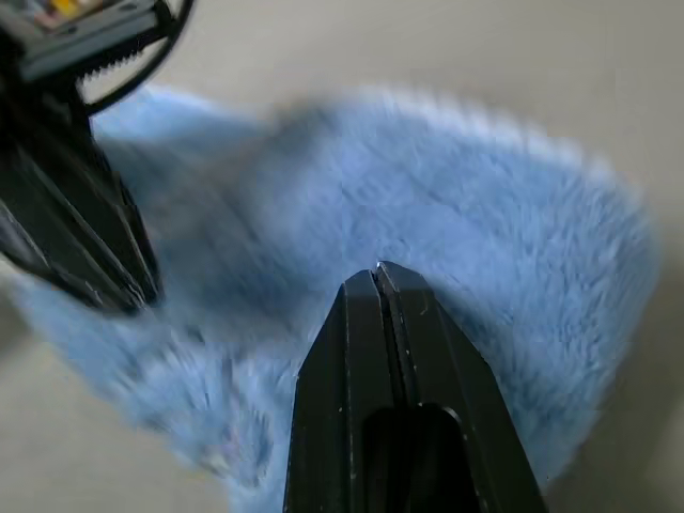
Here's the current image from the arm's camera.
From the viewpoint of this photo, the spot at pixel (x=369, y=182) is 0.119 m away.
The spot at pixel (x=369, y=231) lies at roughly 0.112 m from the camera.
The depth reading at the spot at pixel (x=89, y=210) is 0.106 m.
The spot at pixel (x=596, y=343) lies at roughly 0.081 m from the camera.
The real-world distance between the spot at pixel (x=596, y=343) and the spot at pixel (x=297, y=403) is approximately 0.059 m.
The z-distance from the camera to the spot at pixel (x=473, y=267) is 0.096 m.
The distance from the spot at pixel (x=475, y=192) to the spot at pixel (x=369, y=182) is 0.029 m.
